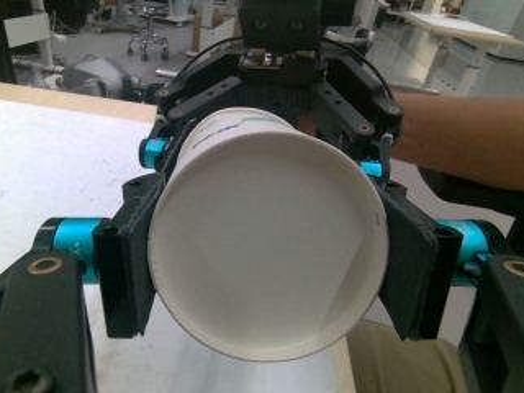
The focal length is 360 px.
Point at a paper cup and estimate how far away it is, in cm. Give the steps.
Position in the image: (269, 243)
Edges: (164, 192), (373, 296)
Size in pixels = sqrt((373 - 164)**2 + (296 - 192)**2) = 233 px
True size ~ 5.4 cm
Distance from the camera = focal length * true size / size in pixels = 360 * 5.4 / 233 = 8.3 cm
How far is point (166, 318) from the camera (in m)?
0.248
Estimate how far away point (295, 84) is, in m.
0.198
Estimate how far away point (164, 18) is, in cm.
420.8
